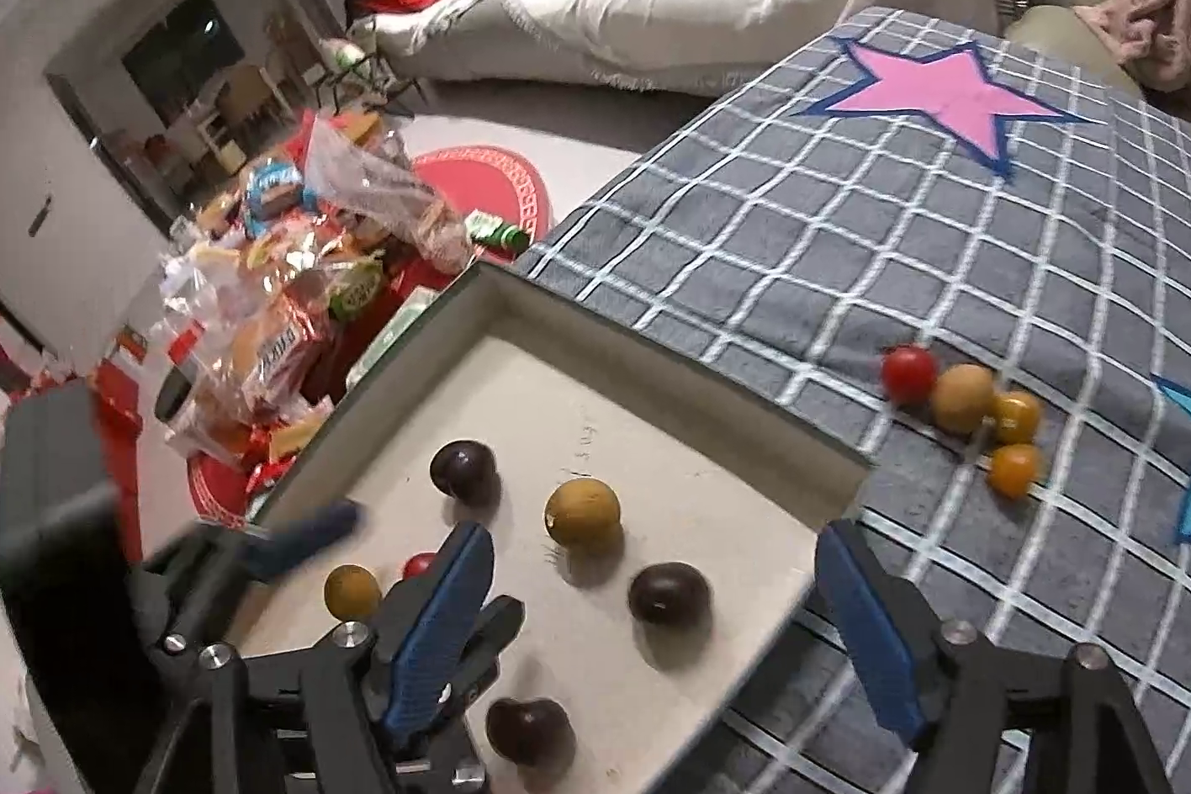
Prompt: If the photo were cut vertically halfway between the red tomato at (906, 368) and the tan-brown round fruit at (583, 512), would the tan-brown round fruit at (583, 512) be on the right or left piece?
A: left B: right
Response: A: left

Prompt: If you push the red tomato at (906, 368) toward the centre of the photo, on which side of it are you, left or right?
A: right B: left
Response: A: right

